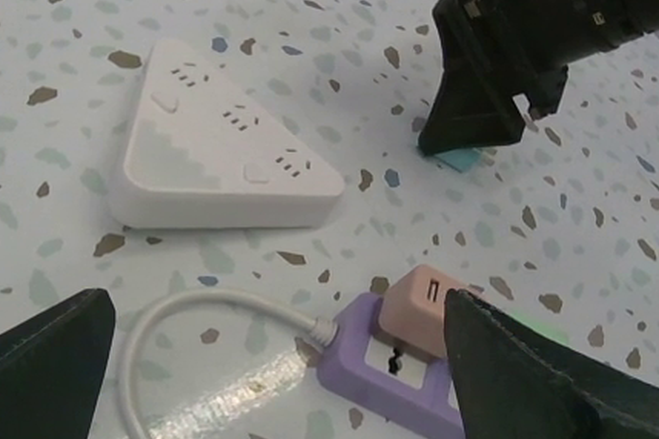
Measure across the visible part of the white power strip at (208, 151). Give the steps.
True size ~ 12.5 cm
Endpoints: (130, 126), (341, 193)
Size in pixels = sqrt((341 - 130)**2 + (193 - 126)**2) = 221 px
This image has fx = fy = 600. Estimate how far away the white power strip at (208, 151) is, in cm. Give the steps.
Distance = focal length * true size / size in pixels = 600 * 12.5 / 221 = 33.9 cm
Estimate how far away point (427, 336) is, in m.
0.294
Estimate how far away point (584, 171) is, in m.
0.506
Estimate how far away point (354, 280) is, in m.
0.366
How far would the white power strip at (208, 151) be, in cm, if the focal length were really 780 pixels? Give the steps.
Distance = focal length * true size / size in pixels = 780 * 12.5 / 221 = 44.1 cm
